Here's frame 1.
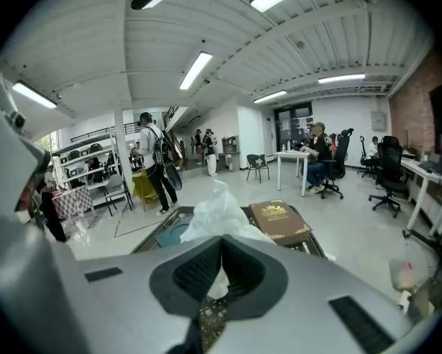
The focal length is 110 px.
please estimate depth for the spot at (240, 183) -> 2.86 metres
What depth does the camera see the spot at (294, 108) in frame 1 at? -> 4.11 metres
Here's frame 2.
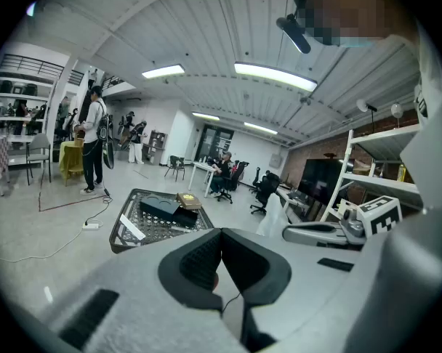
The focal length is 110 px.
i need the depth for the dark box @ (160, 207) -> 0.64 metres
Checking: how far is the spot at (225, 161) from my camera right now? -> 2.82 metres
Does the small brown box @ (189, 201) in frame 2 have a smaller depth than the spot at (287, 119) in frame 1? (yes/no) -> Yes
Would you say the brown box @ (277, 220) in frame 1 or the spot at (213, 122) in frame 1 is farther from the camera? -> The spot at (213, 122) in frame 1
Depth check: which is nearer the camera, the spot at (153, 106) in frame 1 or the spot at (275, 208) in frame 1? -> The spot at (275, 208) in frame 1
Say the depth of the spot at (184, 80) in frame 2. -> 2.27 metres
